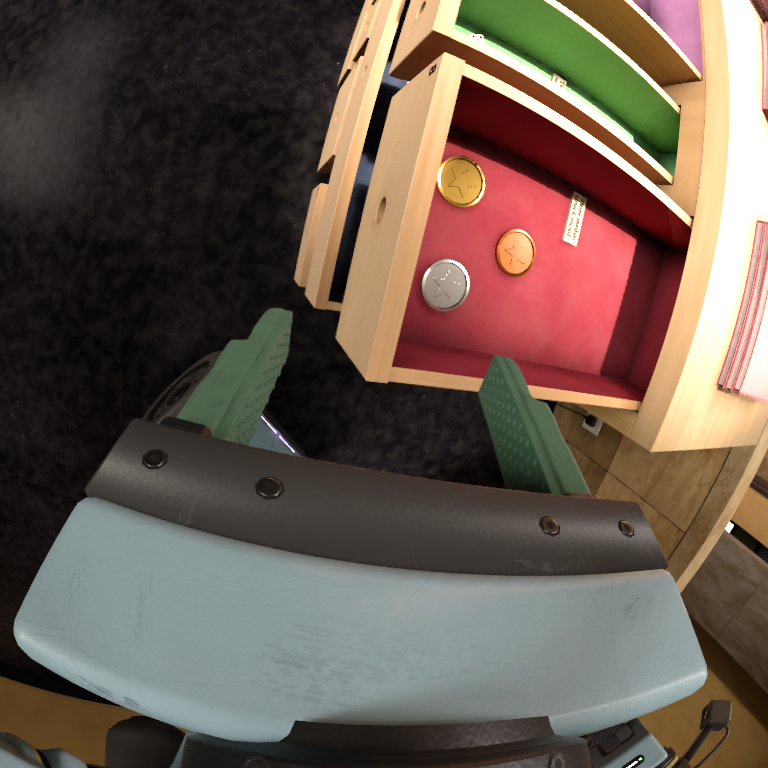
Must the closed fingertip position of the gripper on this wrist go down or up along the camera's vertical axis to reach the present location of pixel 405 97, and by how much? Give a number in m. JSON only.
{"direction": "up", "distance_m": 0.214}

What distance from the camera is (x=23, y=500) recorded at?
1001mm

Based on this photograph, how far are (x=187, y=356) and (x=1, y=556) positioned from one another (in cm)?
149.3

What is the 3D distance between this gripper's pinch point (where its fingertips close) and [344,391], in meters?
1.12

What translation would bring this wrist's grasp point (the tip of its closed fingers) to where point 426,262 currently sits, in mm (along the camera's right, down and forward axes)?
(36, -99, 188)

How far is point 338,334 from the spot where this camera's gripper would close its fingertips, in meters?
0.20

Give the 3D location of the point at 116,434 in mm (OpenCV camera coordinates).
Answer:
(-893, 169, 1063)

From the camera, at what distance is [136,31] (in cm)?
61.4

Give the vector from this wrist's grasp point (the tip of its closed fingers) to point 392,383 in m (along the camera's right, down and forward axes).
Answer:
(0.026, 0.010, 1.155)

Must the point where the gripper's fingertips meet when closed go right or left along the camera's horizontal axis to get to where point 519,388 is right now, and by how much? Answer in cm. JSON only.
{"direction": "right", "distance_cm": 4.6}

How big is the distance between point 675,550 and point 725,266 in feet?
3.32

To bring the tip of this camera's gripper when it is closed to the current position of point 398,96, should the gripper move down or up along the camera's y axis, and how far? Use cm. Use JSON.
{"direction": "up", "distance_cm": 23.1}

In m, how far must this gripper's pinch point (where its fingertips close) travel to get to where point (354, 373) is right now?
1.10

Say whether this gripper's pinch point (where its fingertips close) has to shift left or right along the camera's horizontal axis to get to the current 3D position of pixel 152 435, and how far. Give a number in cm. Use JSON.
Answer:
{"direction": "left", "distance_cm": 4.4}

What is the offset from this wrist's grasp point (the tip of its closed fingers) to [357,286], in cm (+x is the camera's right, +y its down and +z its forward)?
(-2.4, -6.6, 14.9)

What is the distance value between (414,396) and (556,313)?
0.96 metres

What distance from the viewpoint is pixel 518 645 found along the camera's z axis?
43 mm

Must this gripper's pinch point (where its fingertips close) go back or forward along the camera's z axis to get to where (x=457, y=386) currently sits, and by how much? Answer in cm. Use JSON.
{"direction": "forward", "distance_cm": 13.1}

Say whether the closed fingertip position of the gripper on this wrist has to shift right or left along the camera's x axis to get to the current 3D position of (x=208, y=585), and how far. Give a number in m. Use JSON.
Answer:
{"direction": "left", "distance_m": 0.025}

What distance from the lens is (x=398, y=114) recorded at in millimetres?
256
